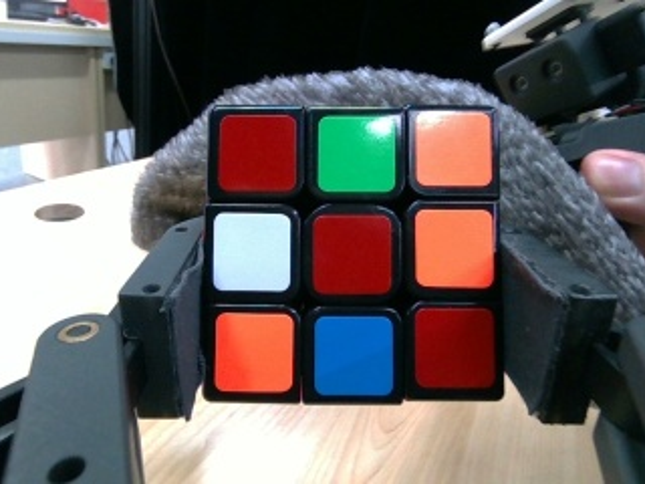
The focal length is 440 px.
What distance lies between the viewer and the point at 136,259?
15.40 inches

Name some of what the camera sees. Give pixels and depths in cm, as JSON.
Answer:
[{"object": "colour-tiled puzzle cube", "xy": [353, 251], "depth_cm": 9.1}]

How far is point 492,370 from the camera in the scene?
91mm

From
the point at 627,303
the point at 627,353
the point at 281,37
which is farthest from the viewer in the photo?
the point at 281,37

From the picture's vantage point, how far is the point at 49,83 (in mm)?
1532

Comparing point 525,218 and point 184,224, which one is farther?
point 525,218

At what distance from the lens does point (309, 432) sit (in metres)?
0.258

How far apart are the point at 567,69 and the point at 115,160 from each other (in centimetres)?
204.9

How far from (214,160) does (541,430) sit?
0.298 m

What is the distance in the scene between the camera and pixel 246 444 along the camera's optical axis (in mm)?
243

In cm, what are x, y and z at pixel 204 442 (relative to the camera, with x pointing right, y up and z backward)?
(-6.6, -11.1, -23.8)

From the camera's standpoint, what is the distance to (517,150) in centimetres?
13.3

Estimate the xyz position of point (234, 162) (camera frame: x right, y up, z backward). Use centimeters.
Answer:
(-1.9, 1.7, -9.2)

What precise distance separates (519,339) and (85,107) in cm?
197.3

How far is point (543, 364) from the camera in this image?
77 mm

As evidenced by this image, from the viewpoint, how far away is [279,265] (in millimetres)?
91

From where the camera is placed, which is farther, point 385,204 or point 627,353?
point 385,204

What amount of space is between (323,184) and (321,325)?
0.029m
